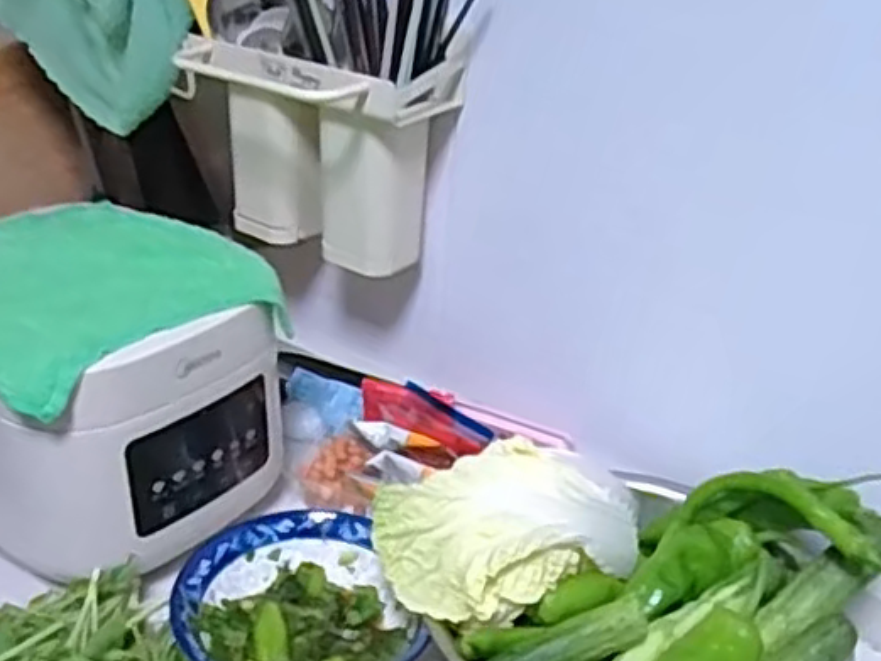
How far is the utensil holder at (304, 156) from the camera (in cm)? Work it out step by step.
Opposite edges: (175, 90), (463, 90)
Real size ≈ 22.9 cm
Size in the image = 463 - 175 = 288 px
Focal length ≈ 1000 px
Distance from the camera = focal length · real size / size in the image = 1000 · 22.9 / 288 = 79.5 cm
